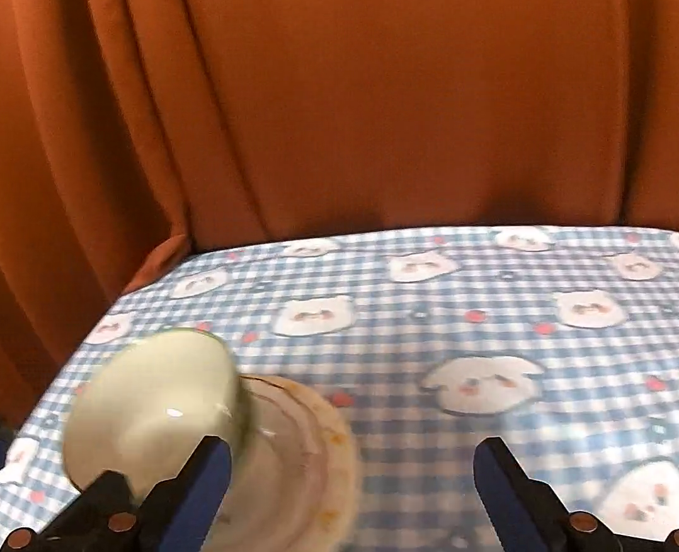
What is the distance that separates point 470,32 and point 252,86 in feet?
1.016

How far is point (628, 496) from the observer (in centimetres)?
19.8

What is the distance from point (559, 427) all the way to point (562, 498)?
6.8 cm

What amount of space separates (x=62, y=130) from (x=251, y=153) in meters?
0.346

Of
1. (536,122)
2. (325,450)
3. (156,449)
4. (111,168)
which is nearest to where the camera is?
(156,449)

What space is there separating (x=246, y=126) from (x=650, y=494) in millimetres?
646

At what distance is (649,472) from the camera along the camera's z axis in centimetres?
20.9

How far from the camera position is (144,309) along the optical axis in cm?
55.0

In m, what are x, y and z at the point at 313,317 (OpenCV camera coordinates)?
(-0.030, 0.049, 0.458)

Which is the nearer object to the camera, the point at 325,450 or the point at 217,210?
the point at 325,450

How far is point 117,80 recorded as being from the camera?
458 millimetres

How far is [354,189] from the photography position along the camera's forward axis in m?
0.595

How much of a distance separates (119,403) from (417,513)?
22.5cm

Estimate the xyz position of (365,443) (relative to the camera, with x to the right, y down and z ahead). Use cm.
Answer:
(2.1, 13.6, 29.6)

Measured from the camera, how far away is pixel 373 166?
56.8cm

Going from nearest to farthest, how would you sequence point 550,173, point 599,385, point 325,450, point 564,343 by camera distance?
1. point 325,450
2. point 599,385
3. point 564,343
4. point 550,173

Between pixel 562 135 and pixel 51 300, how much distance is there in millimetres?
999

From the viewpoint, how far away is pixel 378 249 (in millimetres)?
585

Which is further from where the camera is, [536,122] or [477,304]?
[536,122]

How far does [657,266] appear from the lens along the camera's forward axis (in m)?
0.452

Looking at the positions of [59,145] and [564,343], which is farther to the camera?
[59,145]

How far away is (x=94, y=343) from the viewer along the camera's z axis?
1.630 ft

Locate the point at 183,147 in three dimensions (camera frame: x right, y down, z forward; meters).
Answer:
(-0.237, -0.206, 0.543)
